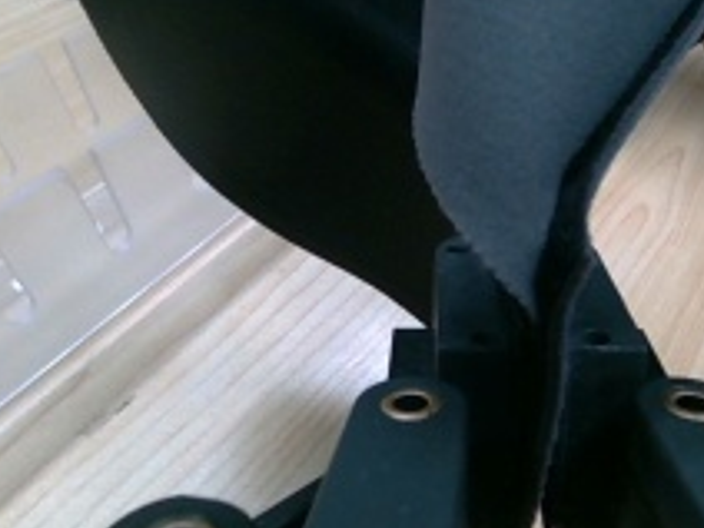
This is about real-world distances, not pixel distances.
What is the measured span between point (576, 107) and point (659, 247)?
239 millimetres

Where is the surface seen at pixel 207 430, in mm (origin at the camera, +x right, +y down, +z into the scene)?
(-45, 53, 237)

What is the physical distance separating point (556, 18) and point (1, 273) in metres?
0.205

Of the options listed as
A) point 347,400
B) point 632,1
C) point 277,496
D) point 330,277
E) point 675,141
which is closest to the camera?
point 632,1

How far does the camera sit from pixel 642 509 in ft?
0.236

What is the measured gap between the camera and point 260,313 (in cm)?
27.0

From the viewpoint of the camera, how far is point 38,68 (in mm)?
277

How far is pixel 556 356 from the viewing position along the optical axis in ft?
0.235

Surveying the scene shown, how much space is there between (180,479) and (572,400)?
0.175m

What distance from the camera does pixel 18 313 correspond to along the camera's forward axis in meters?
0.236

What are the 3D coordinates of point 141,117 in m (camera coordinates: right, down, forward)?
(-0.068, -0.048, 0.243)

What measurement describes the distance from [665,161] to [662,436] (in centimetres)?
28.7

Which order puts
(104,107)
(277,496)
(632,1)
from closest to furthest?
(632,1) → (277,496) → (104,107)

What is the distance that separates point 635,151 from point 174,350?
0.731 ft

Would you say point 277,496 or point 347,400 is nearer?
point 277,496

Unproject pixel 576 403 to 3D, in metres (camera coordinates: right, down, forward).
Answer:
(0.024, 0.015, 0.076)

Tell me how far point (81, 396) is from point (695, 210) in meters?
0.250

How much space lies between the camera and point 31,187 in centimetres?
22.2

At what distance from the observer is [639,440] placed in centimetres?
7.0

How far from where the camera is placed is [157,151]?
25.4cm

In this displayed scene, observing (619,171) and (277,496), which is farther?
(619,171)

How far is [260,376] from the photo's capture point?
25.0cm

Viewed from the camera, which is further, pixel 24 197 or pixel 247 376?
pixel 247 376
